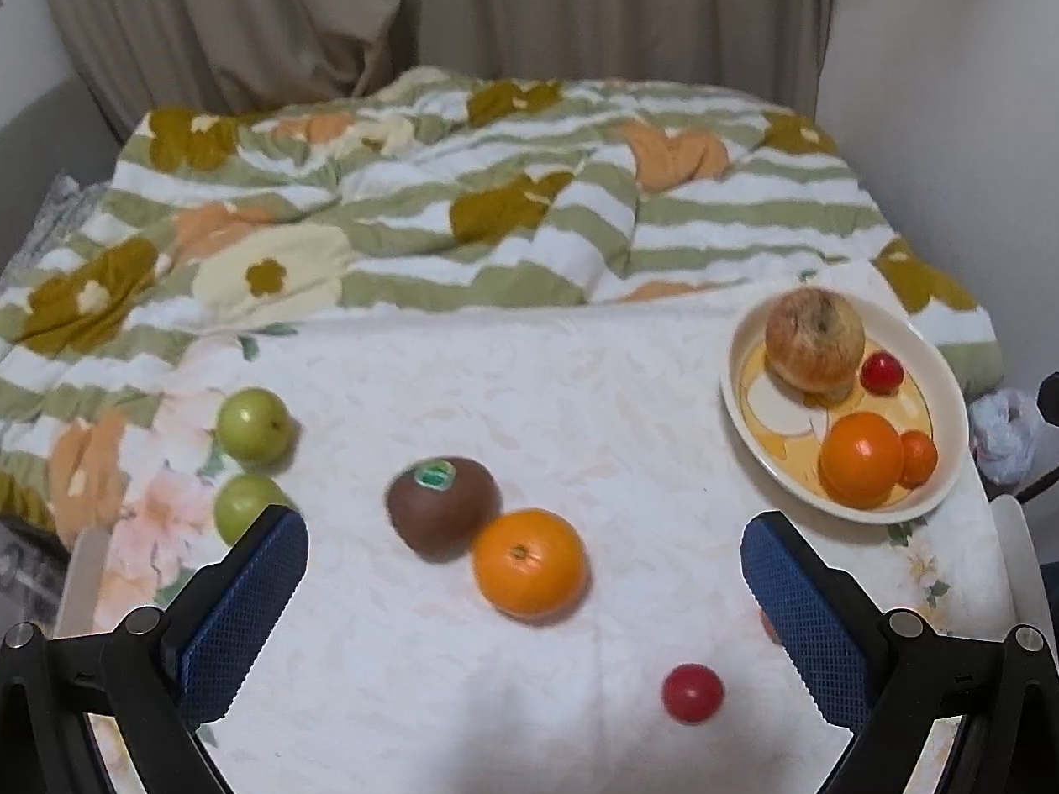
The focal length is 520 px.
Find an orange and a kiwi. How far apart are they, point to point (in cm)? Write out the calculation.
Orange: at (528, 556), depth ~ 24.0 cm
Kiwi: at (439, 500), depth ~ 26.9 cm
Gap in the image plane ~ 5.2 cm
Depth gap = 26.9 - 24.0 = 2.9 cm
Total distance = sqrt(gap in the image plane**2 + depth gap**2) = sqrt(5.2**2 + 2.9**2) = 6.0 cm
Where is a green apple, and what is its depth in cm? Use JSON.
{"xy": [257, 428], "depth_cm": 30.6}
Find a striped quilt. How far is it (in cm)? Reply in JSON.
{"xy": [439, 192], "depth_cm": 80.9}
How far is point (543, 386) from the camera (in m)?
0.36
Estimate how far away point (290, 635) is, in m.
0.25
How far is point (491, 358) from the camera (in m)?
0.38
